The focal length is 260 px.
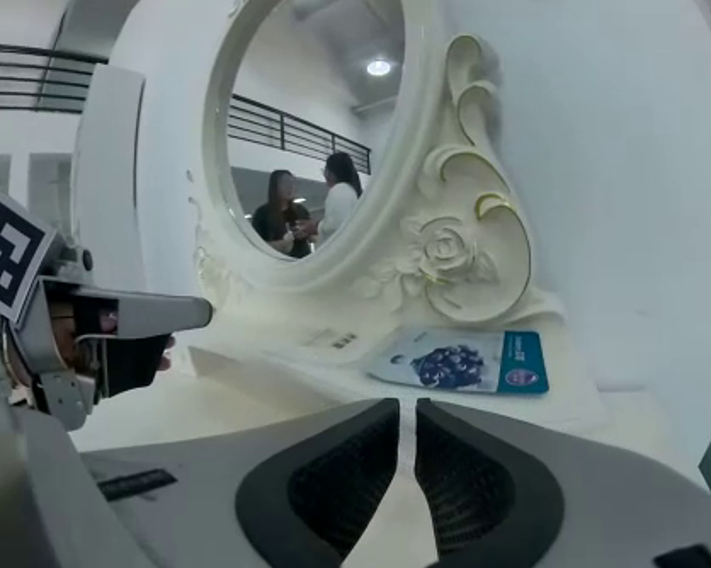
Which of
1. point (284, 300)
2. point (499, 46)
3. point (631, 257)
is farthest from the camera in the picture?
point (284, 300)

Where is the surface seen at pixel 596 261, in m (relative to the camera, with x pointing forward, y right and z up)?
(0.197, 0.252, 0.022)

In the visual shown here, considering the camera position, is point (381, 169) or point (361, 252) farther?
point (361, 252)

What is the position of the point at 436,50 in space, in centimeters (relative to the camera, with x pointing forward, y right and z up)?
(19.7, 7.3, 24.3)

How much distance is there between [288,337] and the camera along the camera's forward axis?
1.076 feet

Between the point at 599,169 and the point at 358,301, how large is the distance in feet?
1.067

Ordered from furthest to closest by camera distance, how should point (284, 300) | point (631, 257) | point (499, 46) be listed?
point (284, 300) > point (499, 46) > point (631, 257)

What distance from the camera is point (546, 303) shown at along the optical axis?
0.673 ft

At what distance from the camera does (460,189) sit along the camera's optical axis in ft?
0.753

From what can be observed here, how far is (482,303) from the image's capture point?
9.35 inches

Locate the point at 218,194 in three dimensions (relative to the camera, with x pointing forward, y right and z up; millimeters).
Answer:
(485, -279, 173)

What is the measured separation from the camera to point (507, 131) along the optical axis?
21.9 cm

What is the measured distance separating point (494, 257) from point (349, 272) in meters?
0.172

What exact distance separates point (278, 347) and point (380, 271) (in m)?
0.150

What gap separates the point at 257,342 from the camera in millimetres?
332

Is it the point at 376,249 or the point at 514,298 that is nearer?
the point at 514,298

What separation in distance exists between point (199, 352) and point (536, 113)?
569mm

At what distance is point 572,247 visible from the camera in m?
0.209

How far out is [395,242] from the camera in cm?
28.4

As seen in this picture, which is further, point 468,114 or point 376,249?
point 376,249

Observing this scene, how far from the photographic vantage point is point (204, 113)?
46.0 cm

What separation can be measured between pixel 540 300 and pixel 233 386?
0.463 m

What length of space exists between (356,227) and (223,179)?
0.372 meters
